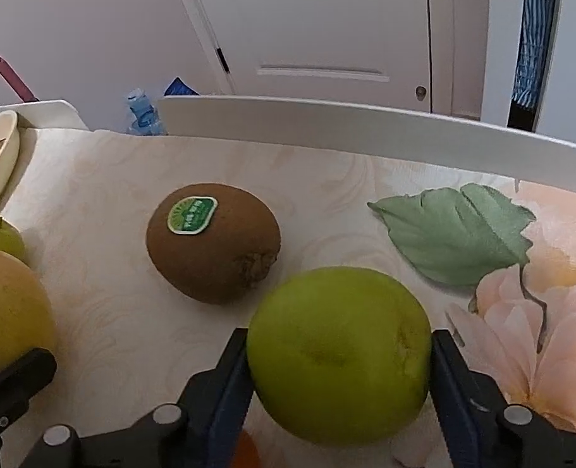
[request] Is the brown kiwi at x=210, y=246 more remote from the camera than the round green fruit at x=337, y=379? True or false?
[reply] True
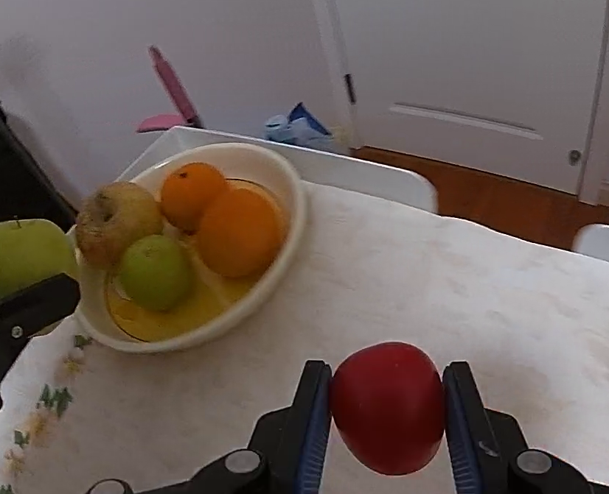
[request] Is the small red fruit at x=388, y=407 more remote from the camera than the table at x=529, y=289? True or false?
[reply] False
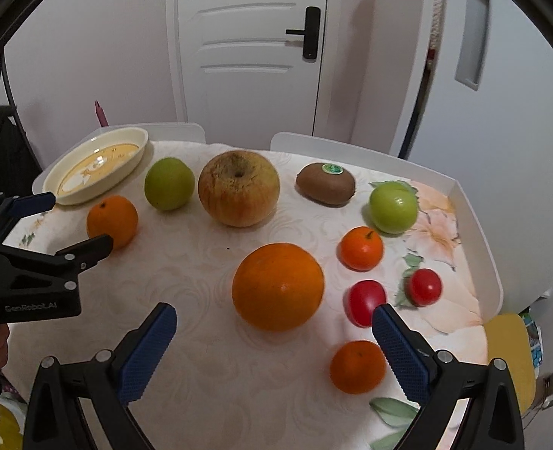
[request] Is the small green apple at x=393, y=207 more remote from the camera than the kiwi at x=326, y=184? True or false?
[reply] False
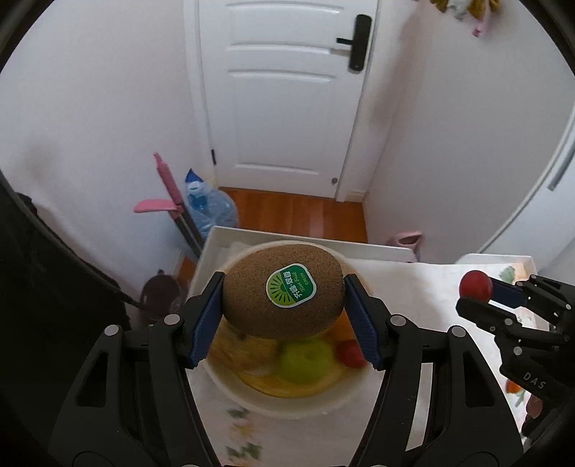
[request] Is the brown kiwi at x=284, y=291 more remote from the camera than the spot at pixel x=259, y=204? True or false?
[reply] False
